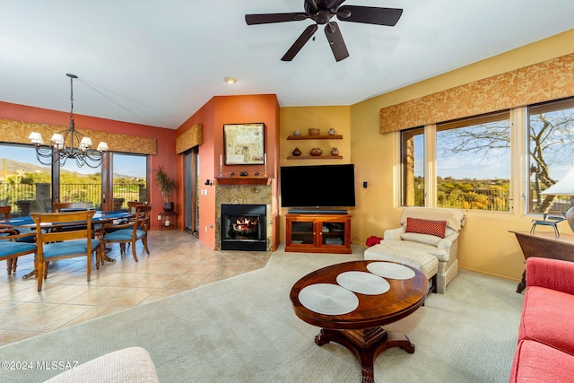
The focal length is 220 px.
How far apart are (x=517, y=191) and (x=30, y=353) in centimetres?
493

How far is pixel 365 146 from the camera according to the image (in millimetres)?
4156

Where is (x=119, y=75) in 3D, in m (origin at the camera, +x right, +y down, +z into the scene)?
(-2.50, -1.73, 3.25)

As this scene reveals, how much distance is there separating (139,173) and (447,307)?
688cm

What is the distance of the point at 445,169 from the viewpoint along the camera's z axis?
3.34m

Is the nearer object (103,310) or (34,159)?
(103,310)

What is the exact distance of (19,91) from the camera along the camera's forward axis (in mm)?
3725

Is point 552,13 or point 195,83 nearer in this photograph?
point 552,13

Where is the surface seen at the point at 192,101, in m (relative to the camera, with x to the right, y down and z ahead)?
(-1.86, -1.77, 4.28)

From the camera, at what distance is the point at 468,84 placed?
2963 mm

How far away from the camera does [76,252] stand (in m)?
2.54

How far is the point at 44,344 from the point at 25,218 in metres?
2.49

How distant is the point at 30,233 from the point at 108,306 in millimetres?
1415

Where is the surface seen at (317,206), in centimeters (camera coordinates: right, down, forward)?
(56, 28, 405)

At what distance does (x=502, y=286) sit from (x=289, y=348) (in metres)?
2.67

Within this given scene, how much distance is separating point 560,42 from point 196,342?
15.3 ft

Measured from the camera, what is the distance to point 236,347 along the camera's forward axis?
1.57m

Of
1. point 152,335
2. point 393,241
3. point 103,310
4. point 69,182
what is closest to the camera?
point 152,335

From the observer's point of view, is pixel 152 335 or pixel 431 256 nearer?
pixel 152 335

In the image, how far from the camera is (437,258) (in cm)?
239

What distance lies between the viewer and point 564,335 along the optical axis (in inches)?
40.9

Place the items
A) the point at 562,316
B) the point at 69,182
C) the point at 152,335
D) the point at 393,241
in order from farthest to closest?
1. the point at 69,182
2. the point at 393,241
3. the point at 152,335
4. the point at 562,316

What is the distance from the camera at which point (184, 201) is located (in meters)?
5.95
